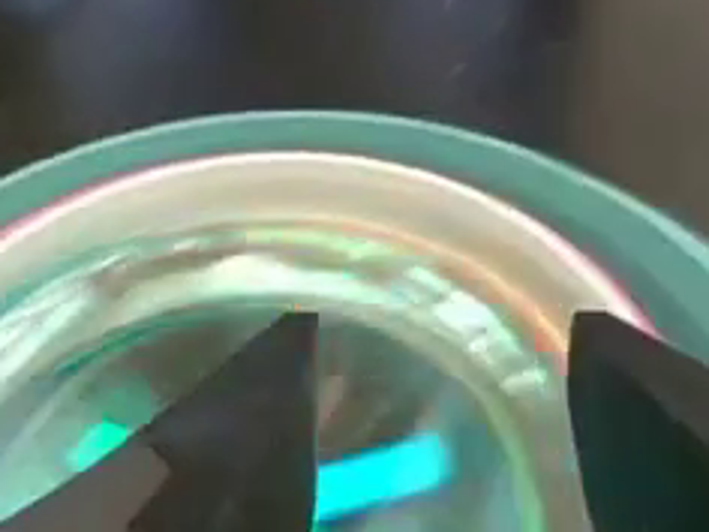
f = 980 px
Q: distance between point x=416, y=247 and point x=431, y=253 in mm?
4 millimeters
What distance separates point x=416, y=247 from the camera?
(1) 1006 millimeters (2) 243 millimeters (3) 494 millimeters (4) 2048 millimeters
(2) 243 millimeters
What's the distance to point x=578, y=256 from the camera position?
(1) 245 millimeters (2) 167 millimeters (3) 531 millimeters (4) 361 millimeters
(1) 245 millimeters
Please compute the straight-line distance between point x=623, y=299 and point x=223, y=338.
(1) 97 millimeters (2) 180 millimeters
(1) 97 millimeters
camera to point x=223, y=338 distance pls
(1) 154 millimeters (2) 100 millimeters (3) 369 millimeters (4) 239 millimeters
(4) 239 millimeters
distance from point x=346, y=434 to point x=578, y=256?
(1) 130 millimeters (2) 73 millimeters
(2) 73 millimeters
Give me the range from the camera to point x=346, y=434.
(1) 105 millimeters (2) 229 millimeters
(2) 229 millimeters
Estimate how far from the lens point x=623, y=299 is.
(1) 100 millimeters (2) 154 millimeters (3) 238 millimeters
(3) 238 millimeters
